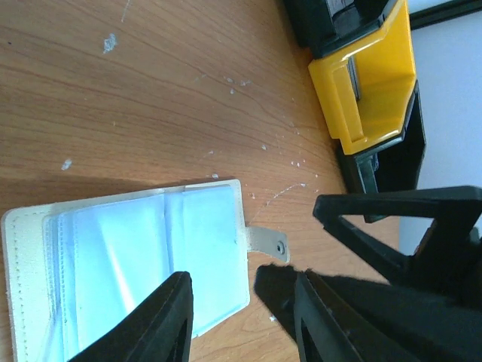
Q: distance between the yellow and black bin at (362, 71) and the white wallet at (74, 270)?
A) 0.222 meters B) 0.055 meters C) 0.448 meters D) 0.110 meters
C
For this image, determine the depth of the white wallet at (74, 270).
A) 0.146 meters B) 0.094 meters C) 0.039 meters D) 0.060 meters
A
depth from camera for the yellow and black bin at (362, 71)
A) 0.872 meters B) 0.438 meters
B
